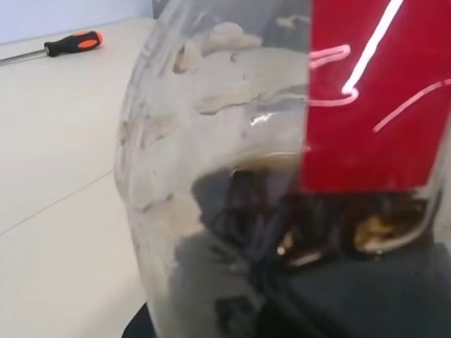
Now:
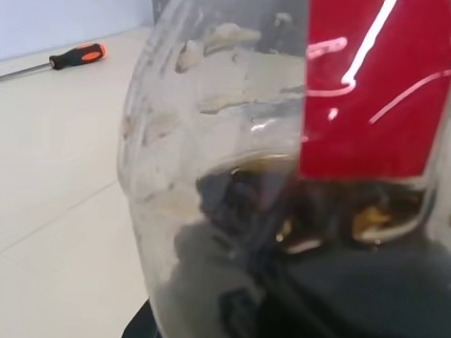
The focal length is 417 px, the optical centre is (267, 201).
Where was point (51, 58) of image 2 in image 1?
[46, 44]
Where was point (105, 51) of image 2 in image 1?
[102, 39]
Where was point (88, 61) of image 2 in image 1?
[85, 49]
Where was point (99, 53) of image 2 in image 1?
[96, 40]
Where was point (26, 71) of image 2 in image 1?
[20, 58]
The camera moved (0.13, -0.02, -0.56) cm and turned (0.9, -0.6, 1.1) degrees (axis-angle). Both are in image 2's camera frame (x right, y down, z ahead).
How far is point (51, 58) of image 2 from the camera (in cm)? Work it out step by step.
In image 1: (46, 44)
Lens distortion: small
With the camera's turn undone = (46, 44) rotated by (-0.9, 0.6, -1.1) degrees = (50, 56)
Disparity in y = 56 − 58 = -2 px, too small to triangulate
Estimated depth ≈ 57.4 cm
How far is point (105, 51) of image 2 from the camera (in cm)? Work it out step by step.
In image 1: (102, 39)
Lens distortion: small
With the camera's turn undone = (102, 39) rotated by (-0.9, 0.6, -1.1) degrees = (105, 50)
Disparity in y = 50 − 51 = -1 px, too small to triangulate
Estimated depth ≈ 63.9 cm
